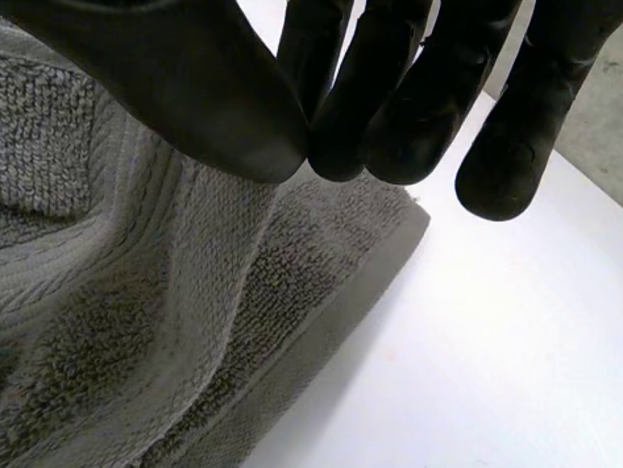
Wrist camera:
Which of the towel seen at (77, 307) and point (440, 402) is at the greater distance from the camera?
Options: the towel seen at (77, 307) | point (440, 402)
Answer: point (440, 402)
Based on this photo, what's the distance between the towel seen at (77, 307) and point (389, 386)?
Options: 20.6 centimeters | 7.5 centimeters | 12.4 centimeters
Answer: 12.4 centimeters
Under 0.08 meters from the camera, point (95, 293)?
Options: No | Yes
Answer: No
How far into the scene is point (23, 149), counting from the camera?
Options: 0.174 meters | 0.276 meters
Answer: 0.174 meters
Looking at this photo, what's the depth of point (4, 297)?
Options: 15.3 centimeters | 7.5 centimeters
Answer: 15.3 centimeters
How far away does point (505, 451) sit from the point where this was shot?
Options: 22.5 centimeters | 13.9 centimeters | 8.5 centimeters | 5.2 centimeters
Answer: 22.5 centimeters
